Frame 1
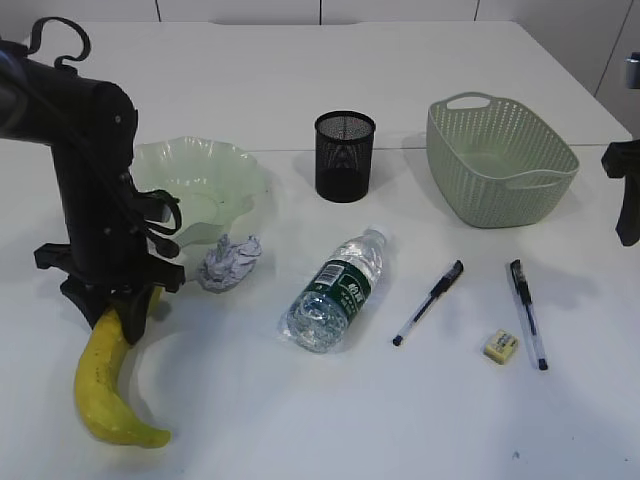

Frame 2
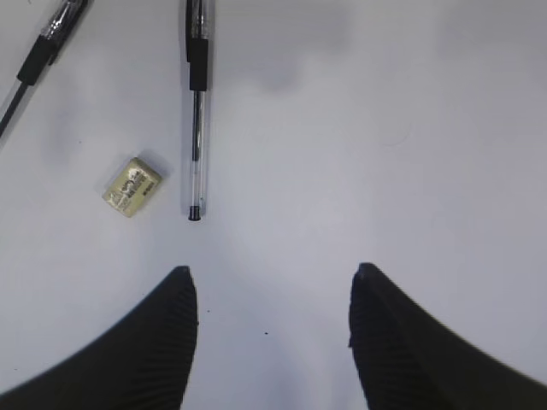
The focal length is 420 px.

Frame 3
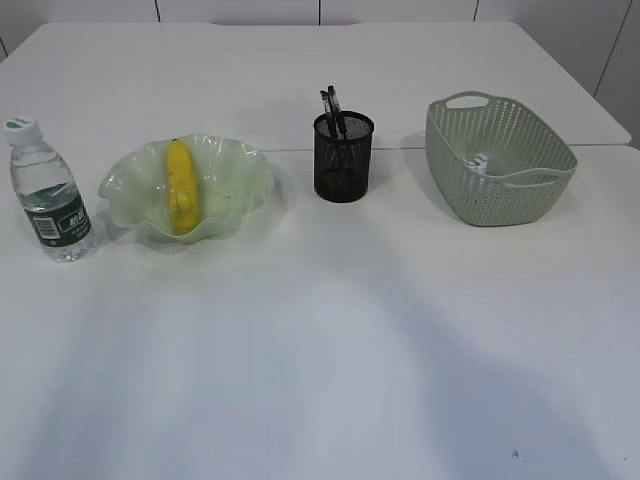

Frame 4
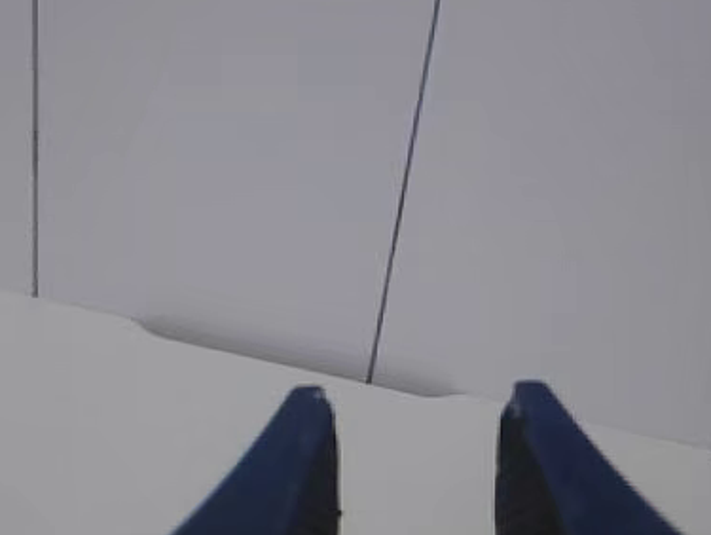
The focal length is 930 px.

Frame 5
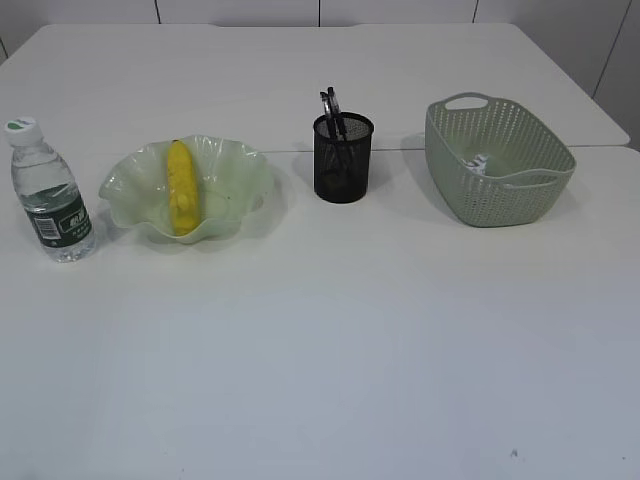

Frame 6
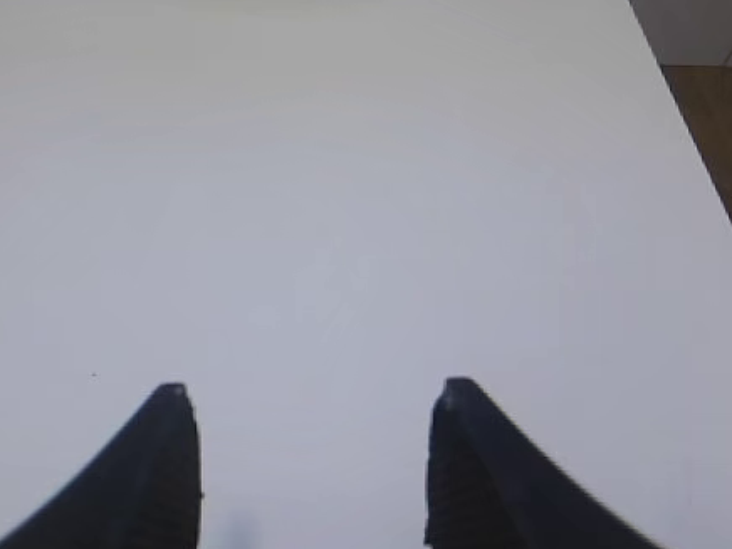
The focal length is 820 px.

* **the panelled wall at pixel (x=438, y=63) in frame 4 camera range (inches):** 33.2
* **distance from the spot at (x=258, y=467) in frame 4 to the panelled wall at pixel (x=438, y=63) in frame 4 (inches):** 30.7
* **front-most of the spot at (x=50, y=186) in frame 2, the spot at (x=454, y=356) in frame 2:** spot at (x=454, y=356) in frame 2
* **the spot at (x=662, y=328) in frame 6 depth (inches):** 16.5
